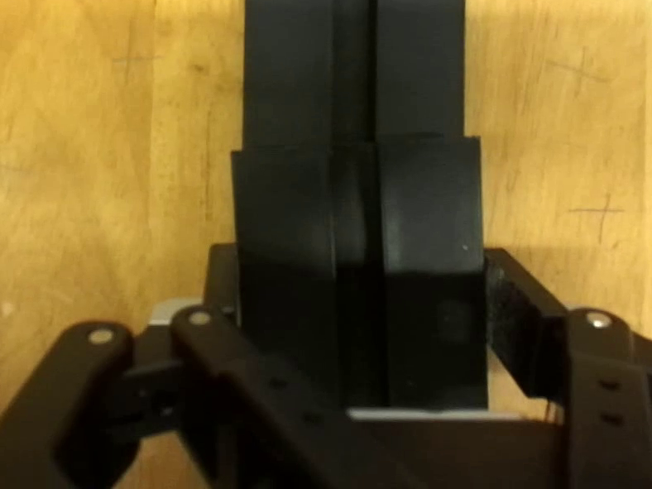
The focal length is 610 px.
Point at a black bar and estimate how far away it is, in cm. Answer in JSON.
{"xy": [419, 84], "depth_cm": 16.3}
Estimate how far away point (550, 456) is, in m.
0.086
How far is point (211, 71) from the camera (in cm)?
18.8
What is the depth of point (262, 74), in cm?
16.4
